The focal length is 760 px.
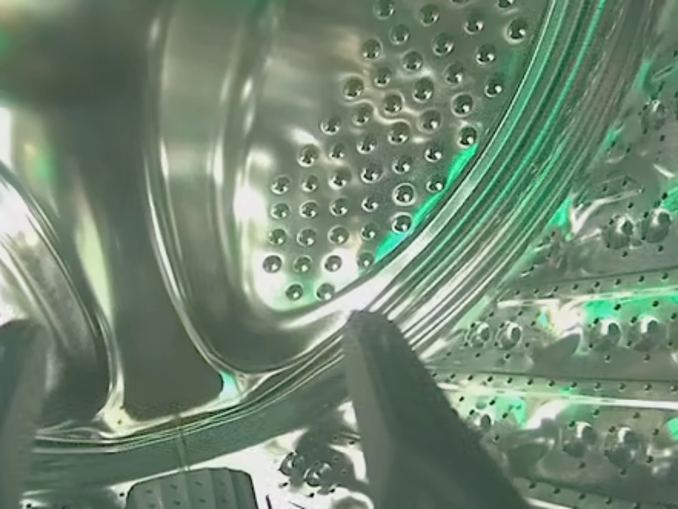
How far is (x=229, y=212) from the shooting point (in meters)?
0.325

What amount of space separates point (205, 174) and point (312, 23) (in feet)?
0.246

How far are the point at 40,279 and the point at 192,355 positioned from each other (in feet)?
0.275

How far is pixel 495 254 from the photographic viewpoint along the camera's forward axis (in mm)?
347

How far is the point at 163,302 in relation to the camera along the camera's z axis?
0.332 meters

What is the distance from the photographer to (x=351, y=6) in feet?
0.976

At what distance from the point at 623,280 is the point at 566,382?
0.044 metres

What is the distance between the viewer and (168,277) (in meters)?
0.325

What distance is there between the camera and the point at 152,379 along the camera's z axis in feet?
1.157

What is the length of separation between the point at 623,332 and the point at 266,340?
151mm

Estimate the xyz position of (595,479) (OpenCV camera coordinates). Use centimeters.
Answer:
(8.8, 7.8, 28.8)

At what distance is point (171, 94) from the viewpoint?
284mm

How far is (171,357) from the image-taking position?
0.350 meters

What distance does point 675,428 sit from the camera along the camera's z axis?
27.3 cm

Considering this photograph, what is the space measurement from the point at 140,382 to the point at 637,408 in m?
0.205

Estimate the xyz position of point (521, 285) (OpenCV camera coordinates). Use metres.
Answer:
(0.075, 0.013, 0.339)

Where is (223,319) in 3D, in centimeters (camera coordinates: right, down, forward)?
(-5.4, 3.0, 34.8)
